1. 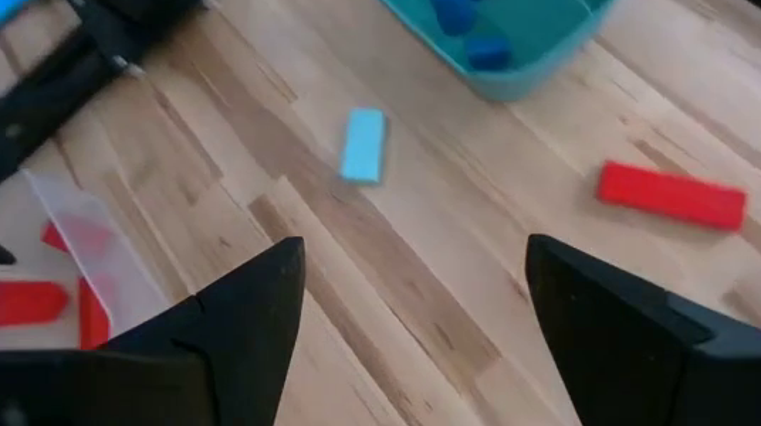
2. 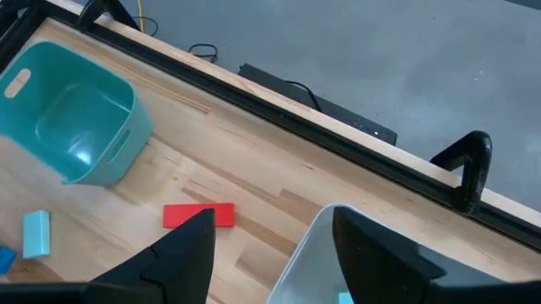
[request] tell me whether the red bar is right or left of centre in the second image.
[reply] Left.
